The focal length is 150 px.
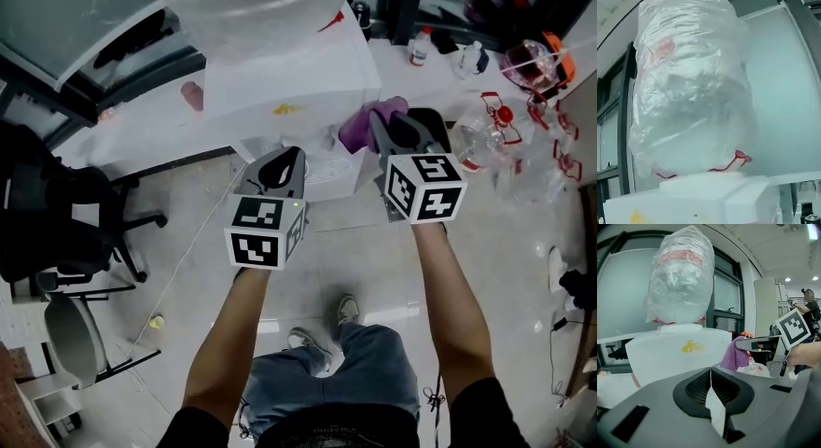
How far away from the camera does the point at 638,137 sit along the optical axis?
0.837 ft

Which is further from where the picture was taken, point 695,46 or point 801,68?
point 801,68

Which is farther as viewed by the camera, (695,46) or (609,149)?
(609,149)

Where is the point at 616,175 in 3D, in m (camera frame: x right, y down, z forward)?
(-1.031, 0.609, 1.410)

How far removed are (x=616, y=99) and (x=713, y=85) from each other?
5.829 ft

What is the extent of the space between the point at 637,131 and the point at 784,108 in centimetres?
71.9

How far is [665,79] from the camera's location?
25.3cm

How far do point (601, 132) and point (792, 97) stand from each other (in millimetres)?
2215

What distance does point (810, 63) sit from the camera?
29.68 inches

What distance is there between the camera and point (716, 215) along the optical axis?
10.7 centimetres

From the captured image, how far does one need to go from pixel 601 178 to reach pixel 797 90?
217.4cm

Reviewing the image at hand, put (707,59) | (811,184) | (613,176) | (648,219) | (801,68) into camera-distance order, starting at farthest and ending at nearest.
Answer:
(613,176), (801,68), (811,184), (707,59), (648,219)

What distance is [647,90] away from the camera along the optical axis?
10.44 inches

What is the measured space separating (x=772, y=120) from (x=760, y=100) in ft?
0.459

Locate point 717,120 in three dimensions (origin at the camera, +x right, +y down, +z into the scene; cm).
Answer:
(1.2, 1.2, 22.8)

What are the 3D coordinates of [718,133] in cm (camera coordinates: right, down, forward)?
(1.4, 3.3, 22.9)

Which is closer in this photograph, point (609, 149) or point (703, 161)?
point (703, 161)

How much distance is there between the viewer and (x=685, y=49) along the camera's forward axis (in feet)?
0.878

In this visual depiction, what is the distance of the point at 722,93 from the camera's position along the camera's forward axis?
0.786 ft

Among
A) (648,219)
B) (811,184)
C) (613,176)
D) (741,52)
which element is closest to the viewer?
(648,219)

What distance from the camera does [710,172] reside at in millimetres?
239

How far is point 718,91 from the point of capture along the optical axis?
9.36 inches

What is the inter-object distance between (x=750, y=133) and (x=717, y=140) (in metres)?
0.084
